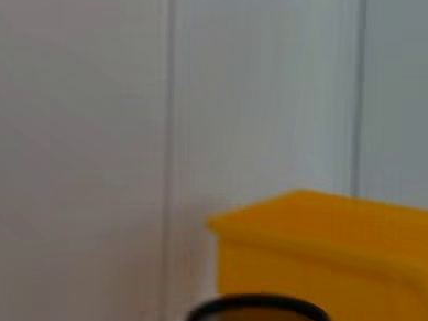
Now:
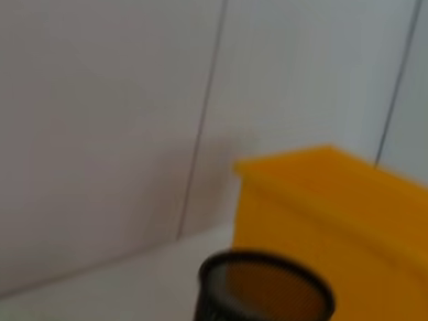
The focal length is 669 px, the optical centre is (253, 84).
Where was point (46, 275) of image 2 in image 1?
out of view
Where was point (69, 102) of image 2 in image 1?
[21, 186]
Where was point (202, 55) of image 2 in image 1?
[153, 121]
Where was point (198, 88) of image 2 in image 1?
[155, 156]
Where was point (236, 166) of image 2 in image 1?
[207, 221]
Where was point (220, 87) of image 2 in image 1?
[178, 152]
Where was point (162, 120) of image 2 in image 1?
[123, 194]
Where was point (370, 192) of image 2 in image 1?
[349, 225]
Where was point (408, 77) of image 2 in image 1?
[363, 119]
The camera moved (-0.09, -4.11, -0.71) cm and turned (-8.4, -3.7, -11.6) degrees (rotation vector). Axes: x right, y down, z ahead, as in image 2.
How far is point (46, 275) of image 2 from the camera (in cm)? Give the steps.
Same point in image 1: out of view, so can't triangulate
Depth ≈ 51.8 cm
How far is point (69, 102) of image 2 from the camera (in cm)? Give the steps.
Same point in image 1: (21, 186)
Lens distortion: small
With the camera's turn undone = (21, 186) rotated by (8.4, 3.7, 11.6) degrees = (64, 44)
Parallax in y = 44 - 102 = -58 px
Pixels from centre = 44 - 84 = -40 px
Depth = (focal length * move down - pixels from centre * move ahead) / parallax = (669 * (-4.11) - (-40) * (-0.71)) / (-58) = (-2749.59 - 28.4) / (-58) = -2777.99 / (-58) = 47.9 cm
